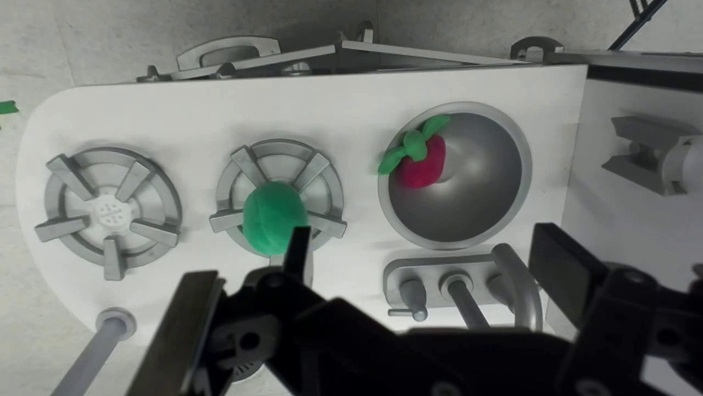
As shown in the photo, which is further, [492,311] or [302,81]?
[492,311]

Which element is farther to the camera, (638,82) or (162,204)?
(162,204)

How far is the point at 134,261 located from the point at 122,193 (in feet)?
0.27

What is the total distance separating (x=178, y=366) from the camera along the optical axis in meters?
0.08

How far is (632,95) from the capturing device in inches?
13.08

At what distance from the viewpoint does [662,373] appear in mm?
314

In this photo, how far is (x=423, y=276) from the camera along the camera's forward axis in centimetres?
43.5

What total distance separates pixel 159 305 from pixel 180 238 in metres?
0.09

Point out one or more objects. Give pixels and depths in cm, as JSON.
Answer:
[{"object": "green round toy", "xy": [274, 217], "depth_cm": 34.4}, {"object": "toy vegetable", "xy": [425, 165], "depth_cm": 40.4}, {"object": "round grey sink", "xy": [478, 215], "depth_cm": 43.6}, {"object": "grey faucet", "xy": [464, 293], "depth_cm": 40.8}, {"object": "counter", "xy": [329, 110], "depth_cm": 39.1}]

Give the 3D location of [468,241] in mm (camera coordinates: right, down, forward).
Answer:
(126, 46, 436)

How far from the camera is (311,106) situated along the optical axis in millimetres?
388

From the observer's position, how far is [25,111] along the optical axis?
0.84 m

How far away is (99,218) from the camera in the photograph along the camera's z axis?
0.41 metres

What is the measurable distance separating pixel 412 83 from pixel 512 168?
0.451ft

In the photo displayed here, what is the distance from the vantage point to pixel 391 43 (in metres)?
0.80

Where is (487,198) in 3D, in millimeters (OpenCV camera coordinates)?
(146, -1, 434)

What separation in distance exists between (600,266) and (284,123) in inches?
12.41
